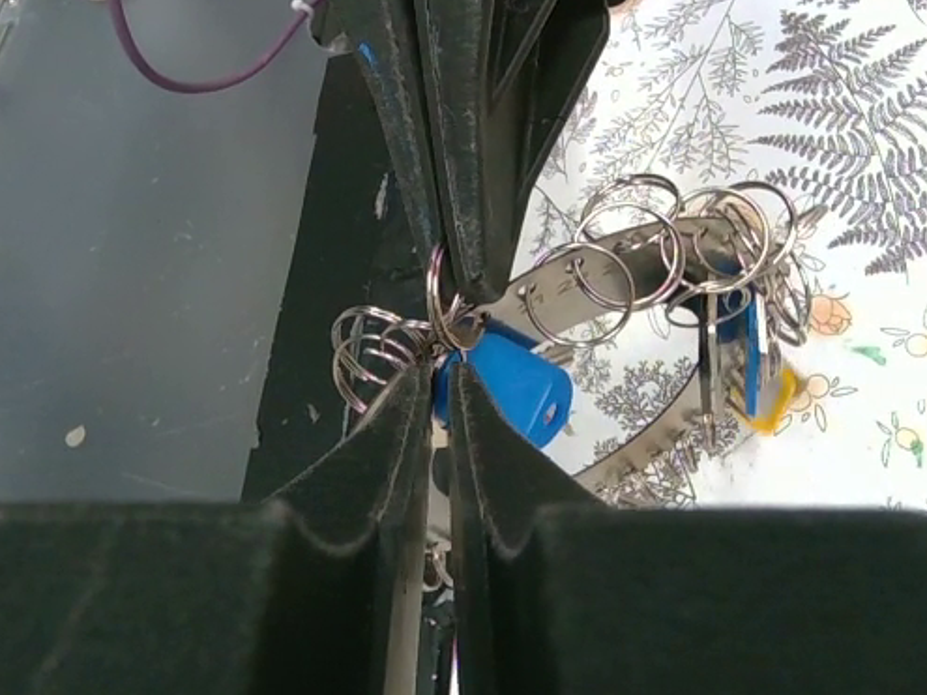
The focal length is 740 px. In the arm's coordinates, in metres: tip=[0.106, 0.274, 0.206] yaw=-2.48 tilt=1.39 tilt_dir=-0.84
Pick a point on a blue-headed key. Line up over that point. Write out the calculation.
Blue-headed key: pixel (530, 390)
Spot straight below the gripper: (441, 383)
Error right in the picture ≈ 0.013 m
Error up in the picture ≈ 0.005 m
Picture right, in the arm's axes = (cos(yaw), sin(yaw)) = (cos(-2.48), sin(-2.48)) = (-0.789, -0.614)
Picture up, in the arm's axes = (-sin(yaw), cos(yaw)) = (0.614, -0.789)
Move = error right × picture right + error up × picture up = 0.013 × (-0.789, -0.614) + 0.005 × (0.614, -0.789) = (-0.007, -0.012) m
Target = tip + move = (0.106, 0.274) + (-0.007, -0.012) = (0.099, 0.262) m
Distance to move = √((-0.007)² + (-0.012)²) = 0.014 m
Already lined up (within 0.02 m)? 0.014 < 0.02, so yes
